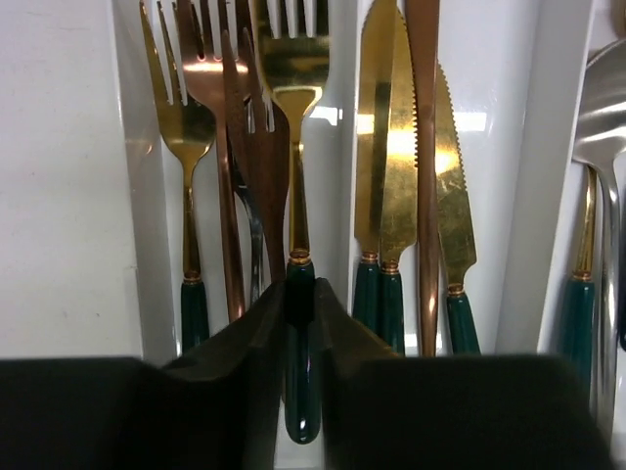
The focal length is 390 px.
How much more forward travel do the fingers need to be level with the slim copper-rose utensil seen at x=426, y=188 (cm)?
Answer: 4.3 centimetres
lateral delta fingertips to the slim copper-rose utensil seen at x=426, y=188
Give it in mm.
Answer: 54 millimetres to the right
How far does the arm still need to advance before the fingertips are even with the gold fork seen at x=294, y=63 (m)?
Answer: 0.045 metres
